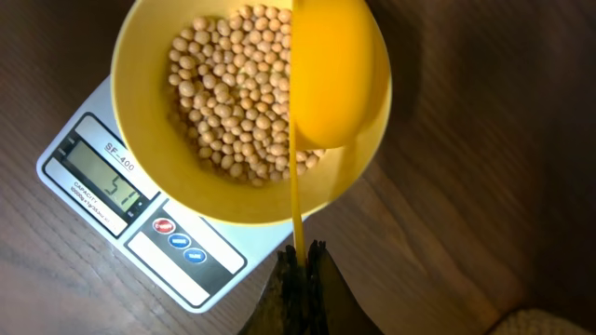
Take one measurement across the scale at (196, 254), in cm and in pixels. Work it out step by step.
Actual size ≈ 15.1 cm
Edge pixels: (64, 126), (248, 273)
Size in the image = √((248 - 64)² + (273 - 126)²) = 236 px
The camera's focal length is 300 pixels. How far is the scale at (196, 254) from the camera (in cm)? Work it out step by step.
Depth = focal length × actual size / size in the image = 300 × 15.1 / 236 = 19.2 cm
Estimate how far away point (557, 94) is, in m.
0.216
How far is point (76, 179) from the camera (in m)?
0.197
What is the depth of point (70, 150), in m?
0.193
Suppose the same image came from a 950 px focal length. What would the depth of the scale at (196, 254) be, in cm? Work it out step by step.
Depth = focal length × actual size / size in the image = 950 × 15.1 / 236 = 60.8 cm
